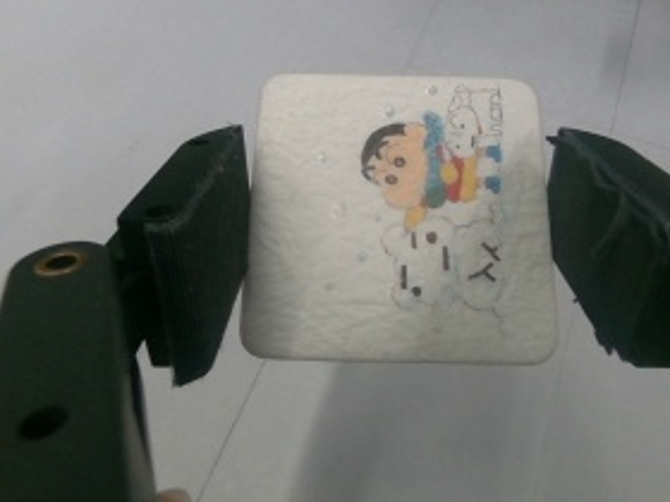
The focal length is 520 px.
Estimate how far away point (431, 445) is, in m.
0.159
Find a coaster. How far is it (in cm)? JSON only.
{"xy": [400, 216], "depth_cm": 9.1}
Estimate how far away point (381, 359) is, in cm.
8.6
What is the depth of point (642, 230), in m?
0.069
